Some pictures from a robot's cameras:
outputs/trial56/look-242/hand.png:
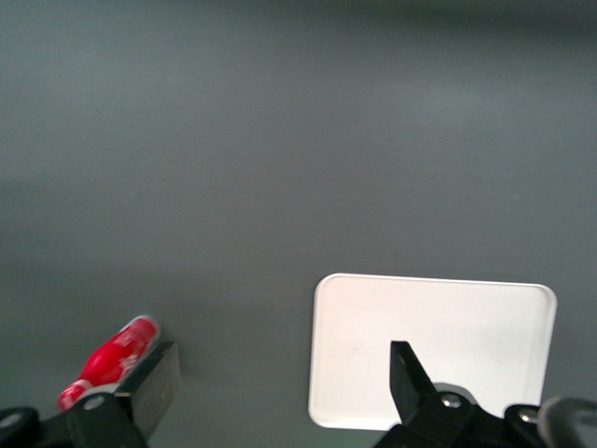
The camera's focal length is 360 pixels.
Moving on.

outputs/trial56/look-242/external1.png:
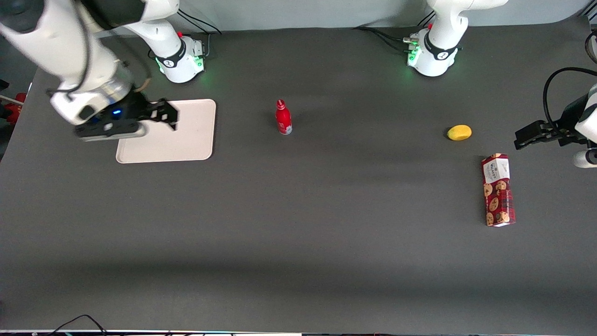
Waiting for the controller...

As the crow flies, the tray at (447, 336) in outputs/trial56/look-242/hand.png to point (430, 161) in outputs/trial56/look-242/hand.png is 285 mm.
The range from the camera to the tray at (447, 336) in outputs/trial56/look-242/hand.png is 583 mm.
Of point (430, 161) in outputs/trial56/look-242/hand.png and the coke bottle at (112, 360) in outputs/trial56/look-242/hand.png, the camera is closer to the coke bottle at (112, 360) in outputs/trial56/look-242/hand.png.
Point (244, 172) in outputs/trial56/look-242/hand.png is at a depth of 549 mm.
